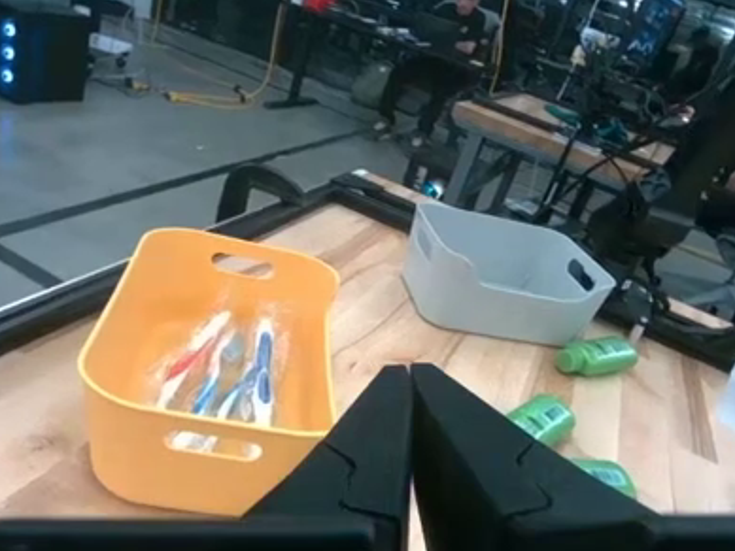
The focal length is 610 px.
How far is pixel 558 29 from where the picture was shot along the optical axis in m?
3.540

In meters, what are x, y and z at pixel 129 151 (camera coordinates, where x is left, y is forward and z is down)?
(1.294, 3.284, -0.672)

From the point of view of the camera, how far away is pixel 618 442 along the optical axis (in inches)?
20.72

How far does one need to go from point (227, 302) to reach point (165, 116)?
3.852m

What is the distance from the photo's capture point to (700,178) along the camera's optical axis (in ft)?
2.117

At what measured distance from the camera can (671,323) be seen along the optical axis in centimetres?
73.7

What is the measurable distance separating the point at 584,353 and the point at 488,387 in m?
0.125

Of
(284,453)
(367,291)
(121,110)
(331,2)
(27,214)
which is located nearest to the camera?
(284,453)

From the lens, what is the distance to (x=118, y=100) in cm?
398.1

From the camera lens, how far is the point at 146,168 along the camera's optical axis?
3140mm

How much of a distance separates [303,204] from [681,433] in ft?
1.589

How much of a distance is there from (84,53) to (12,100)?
1.645 feet

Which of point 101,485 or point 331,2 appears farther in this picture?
point 331,2

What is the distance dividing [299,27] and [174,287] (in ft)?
15.228

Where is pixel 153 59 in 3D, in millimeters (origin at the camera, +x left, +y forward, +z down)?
(1705, 4816, -1726)

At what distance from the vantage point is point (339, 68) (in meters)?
4.834

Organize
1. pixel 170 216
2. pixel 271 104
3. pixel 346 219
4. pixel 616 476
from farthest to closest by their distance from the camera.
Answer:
pixel 271 104 → pixel 170 216 → pixel 346 219 → pixel 616 476

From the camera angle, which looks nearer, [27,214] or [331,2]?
[27,214]

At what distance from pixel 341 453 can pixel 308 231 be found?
0.674 metres

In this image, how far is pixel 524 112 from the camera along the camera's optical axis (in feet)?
7.262

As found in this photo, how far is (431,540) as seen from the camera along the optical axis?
0.287ft

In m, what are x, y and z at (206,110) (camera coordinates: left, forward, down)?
(1.139, 4.294, -1.170)

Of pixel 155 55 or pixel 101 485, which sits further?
pixel 155 55
